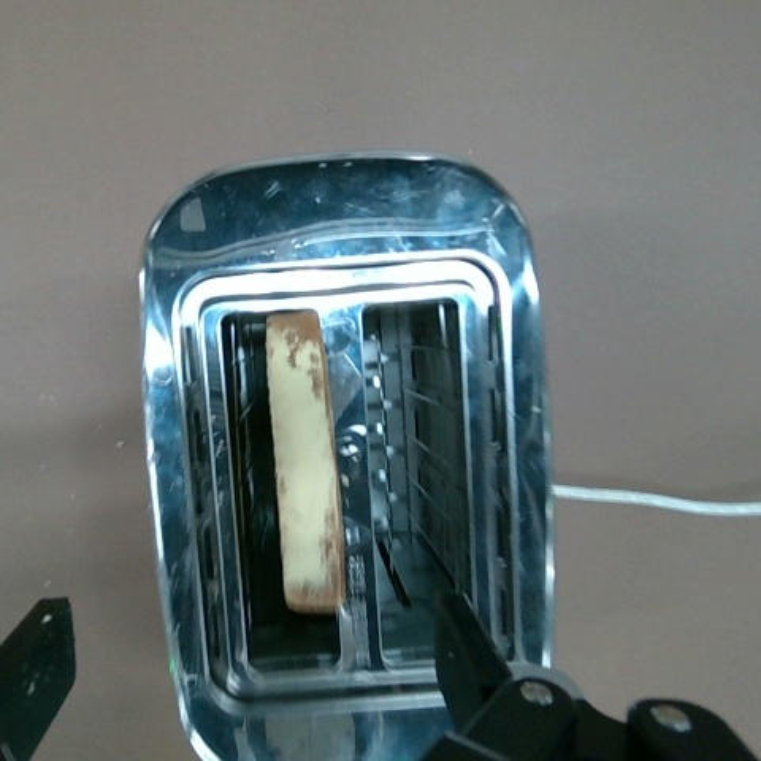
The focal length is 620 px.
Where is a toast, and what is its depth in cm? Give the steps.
Position in the image: (306, 462)
Edges: (294, 313), (317, 612)
Size in pixels = sqrt((317 - 294)^2 + (612 - 313)^2) = 300 px
Physical size ≈ 10.4 cm
Depth = focal length * physical size / size in pixels = 620 * 10.4 / 300 = 21.5 cm
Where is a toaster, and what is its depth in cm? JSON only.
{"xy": [343, 205], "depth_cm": 22.0}
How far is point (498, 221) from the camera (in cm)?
22.1
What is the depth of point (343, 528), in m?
0.211
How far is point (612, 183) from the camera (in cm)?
39.6
